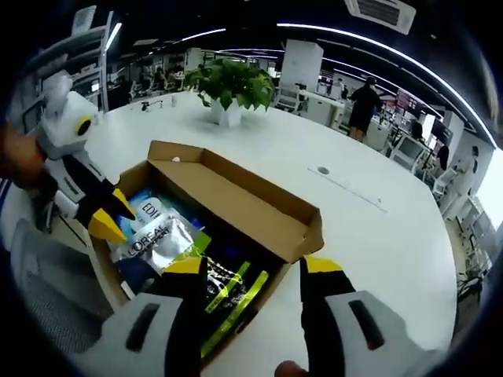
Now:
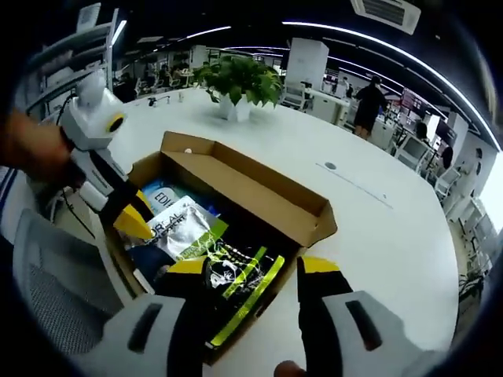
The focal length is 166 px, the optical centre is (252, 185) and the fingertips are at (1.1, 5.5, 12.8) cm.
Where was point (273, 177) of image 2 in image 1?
[262, 185]
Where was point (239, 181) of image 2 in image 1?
[228, 189]
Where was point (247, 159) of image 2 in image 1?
[236, 167]
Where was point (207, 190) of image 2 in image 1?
[192, 202]
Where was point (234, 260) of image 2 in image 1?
[217, 275]
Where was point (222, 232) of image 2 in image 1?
[205, 245]
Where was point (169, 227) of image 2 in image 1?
[154, 240]
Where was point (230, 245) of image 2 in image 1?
[213, 259]
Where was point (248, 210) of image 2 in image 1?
[231, 224]
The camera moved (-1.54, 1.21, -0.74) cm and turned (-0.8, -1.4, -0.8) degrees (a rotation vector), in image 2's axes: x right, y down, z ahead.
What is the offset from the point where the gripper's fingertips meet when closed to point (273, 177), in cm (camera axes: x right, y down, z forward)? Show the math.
Match in image 1: (262, 185)
Lens distortion: small
Without the rotation = (262, 185) rotated by (0.8, 1.4, 0.8) degrees = (266, 183)
Parallax in x = 266 - 273 = -7 px, too small to triangulate
Depth by eye ≈ 33.6 cm
Right of the camera ≈ 4.3 cm
Down from the camera ≈ -1.8 cm
From the fingertips = (right, down, depth) - fingertips = (4.3, -1.8, 33.6) - (1.1, 5.5, 12.8) = (3.2, -7.3, 20.8) cm
Between the fingers? no
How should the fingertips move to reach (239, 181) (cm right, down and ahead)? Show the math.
Match in image 1: (228, 189)
Lens distortion: small
Without the rotation = (228, 189) rotated by (0.8, 1.4, 0.8) degrees = (232, 186)
Parallax in x = 232 - 239 = -7 px, too small to triangulate
Depth by eye ≈ 30.3 cm
Right of the camera ≈ -2.3 cm
Down from the camera ≈ -0.9 cm
From the fingertips = (right, down, depth) - fingertips = (-2.3, -0.9, 30.3) - (1.1, 5.5, 12.8) = (-3.4, -6.4, 17.5) cm
Between the fingers? no
